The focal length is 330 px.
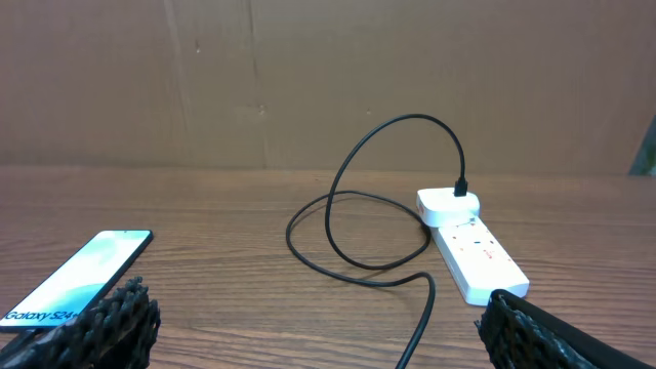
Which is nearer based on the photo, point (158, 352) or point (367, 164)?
point (158, 352)

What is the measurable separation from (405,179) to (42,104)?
0.707 meters

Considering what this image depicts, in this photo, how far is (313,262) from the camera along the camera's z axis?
0.389 m

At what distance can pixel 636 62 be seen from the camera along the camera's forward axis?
0.498 metres

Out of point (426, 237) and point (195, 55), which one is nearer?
point (426, 237)

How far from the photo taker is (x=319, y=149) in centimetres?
61.4

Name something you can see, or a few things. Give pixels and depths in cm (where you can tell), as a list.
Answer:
- white socket strip [470, 246]: 36.5 cm
- brown cardboard wall [328, 71]: 55.4 cm
- charger cable [329, 213]

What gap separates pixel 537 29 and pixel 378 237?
39.5 centimetres

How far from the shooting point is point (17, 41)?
59.4 cm

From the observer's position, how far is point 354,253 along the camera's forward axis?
401 millimetres

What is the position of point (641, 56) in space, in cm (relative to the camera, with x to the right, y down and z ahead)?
(47.2, -18.9, 49.4)

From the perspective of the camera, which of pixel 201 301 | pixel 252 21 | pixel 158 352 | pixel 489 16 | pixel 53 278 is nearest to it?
pixel 158 352

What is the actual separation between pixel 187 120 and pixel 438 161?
0.468 meters

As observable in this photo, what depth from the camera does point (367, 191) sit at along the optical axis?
0.545 metres

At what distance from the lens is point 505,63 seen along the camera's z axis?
0.518 m

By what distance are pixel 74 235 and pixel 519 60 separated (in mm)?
702

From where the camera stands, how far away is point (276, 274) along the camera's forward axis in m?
0.373

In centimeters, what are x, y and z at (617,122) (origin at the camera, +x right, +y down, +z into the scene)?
(47.7, -9.9, 53.8)
